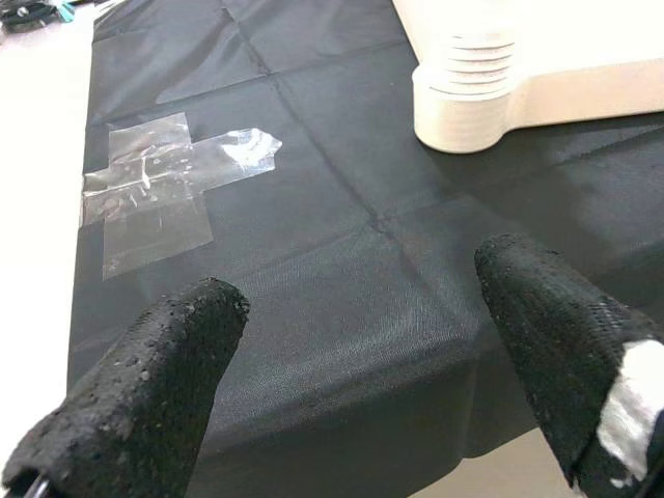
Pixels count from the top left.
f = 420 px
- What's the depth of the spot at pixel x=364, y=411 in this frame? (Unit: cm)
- about 16.9 centimeters
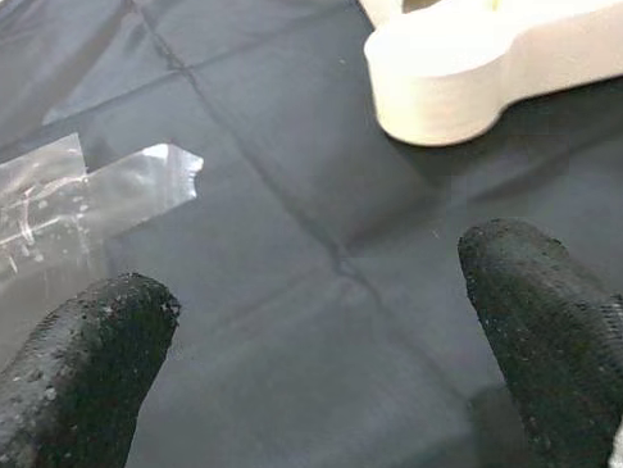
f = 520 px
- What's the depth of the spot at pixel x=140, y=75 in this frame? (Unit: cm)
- about 33.1 centimeters
